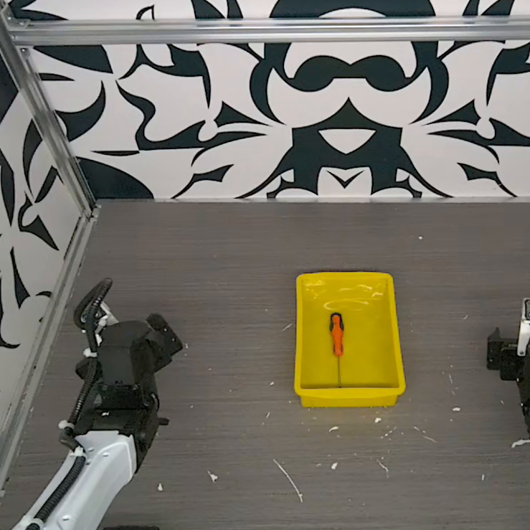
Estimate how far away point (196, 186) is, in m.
1.249
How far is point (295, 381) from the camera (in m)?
0.877
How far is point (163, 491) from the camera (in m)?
0.841
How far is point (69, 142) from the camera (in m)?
1.155
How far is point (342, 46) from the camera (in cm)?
99.5
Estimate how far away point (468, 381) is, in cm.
95.8
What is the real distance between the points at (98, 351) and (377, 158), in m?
0.743
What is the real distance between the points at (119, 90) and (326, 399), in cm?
71.1
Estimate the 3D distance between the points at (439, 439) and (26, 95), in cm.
97.6
